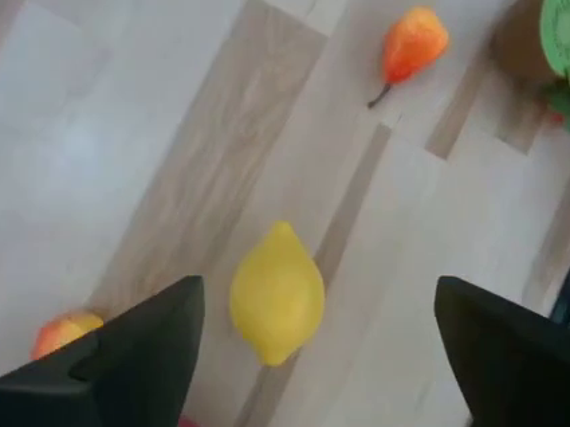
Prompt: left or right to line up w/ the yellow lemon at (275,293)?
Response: left

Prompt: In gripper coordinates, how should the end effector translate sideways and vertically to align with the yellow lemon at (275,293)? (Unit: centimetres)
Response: 1.6 left, 3.8 down

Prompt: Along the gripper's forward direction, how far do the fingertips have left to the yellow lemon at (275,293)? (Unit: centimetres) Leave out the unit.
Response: 6.7

